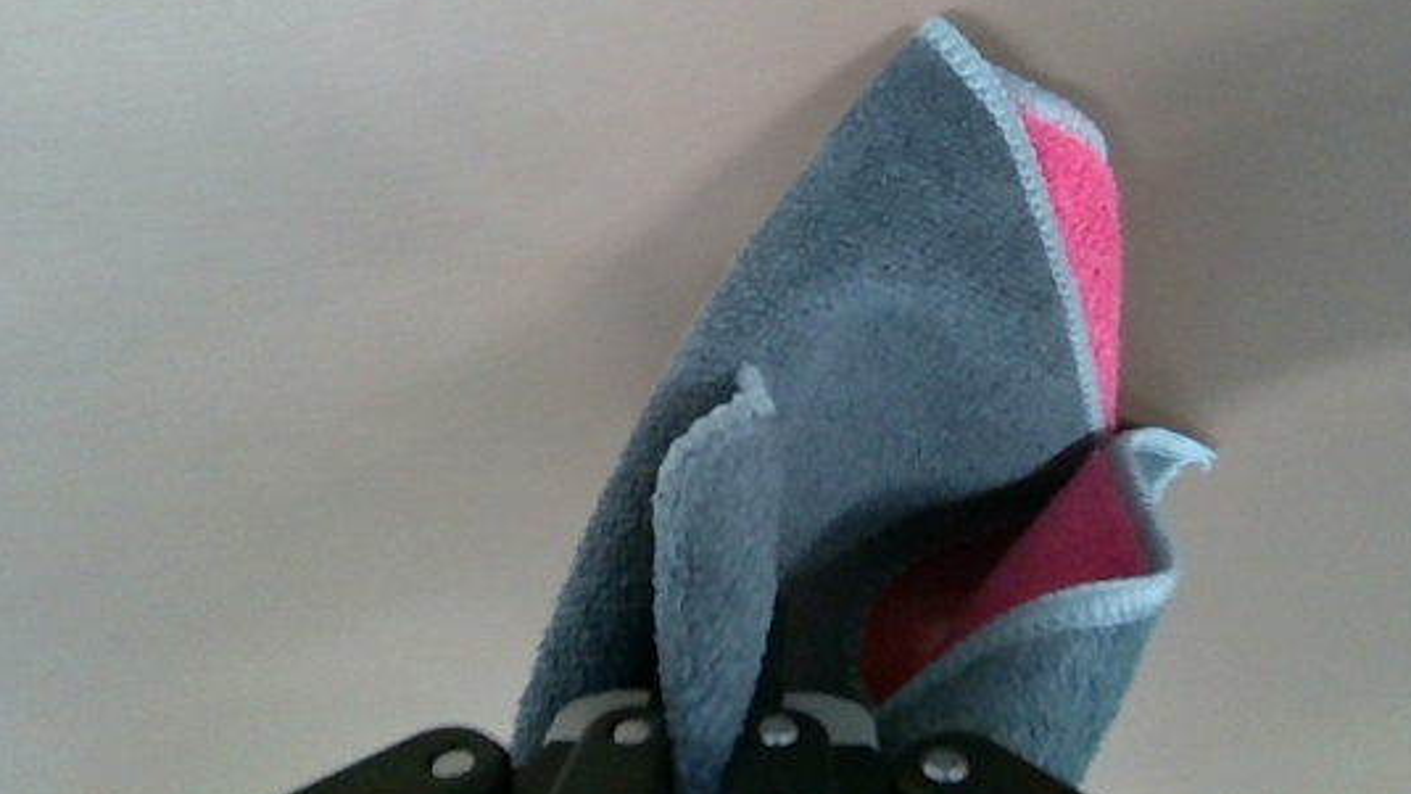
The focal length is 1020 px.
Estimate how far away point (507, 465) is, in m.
0.237
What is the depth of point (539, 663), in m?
0.144
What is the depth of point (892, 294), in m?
0.184
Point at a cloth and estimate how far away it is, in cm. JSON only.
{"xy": [876, 444], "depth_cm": 18.7}
